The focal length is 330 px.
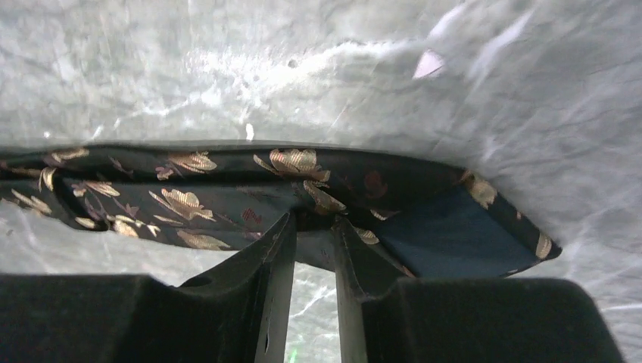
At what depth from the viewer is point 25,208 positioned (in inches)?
9.69

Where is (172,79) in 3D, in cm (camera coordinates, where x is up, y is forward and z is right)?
(4.1, 13.3, -6.3)

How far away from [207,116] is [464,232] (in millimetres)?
117

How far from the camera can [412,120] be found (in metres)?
0.114

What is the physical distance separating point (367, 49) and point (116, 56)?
4.09 inches

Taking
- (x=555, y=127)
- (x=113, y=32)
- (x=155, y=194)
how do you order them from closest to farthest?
(x=555, y=127), (x=113, y=32), (x=155, y=194)

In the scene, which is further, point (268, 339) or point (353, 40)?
point (353, 40)

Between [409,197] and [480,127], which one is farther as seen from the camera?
[409,197]

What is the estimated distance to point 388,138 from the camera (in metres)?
0.122

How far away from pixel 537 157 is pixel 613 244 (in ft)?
0.167

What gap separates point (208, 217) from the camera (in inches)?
6.79

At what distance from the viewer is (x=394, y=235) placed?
0.145m

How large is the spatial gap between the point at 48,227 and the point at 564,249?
348mm

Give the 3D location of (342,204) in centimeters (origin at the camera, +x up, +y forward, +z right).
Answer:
(-1.1, 14.2, 0.7)

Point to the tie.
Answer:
(190, 197)

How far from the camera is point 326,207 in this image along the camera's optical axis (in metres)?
0.145

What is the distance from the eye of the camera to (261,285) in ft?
0.241

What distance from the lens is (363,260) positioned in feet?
0.293
